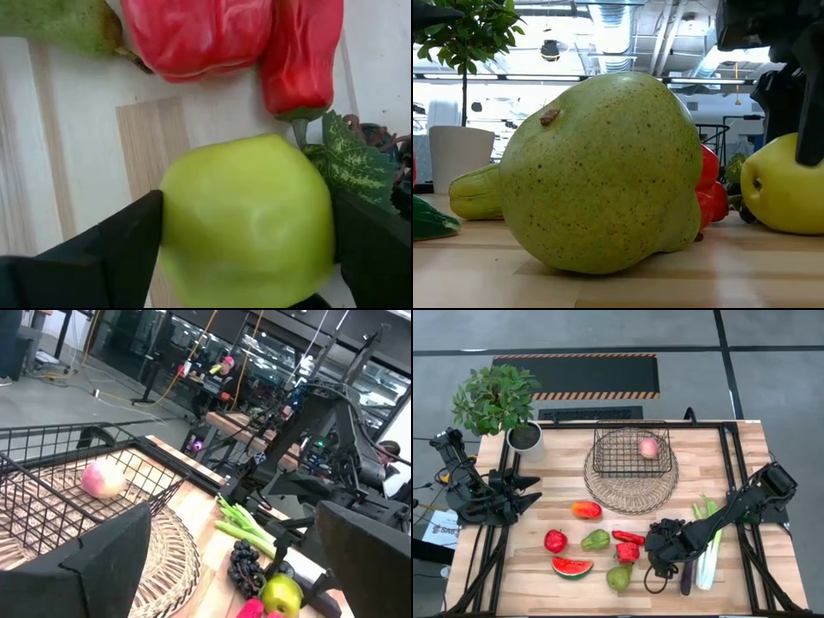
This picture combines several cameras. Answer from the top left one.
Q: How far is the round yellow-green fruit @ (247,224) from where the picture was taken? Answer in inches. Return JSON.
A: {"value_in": 3.1}
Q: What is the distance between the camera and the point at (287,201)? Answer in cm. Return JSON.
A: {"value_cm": 8.2}
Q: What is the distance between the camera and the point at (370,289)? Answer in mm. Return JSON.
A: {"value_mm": 73}
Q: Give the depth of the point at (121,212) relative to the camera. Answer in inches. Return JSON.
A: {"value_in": 3.3}
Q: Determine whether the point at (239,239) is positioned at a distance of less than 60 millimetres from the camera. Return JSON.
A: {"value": false}
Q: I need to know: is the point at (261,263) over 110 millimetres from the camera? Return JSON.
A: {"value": false}
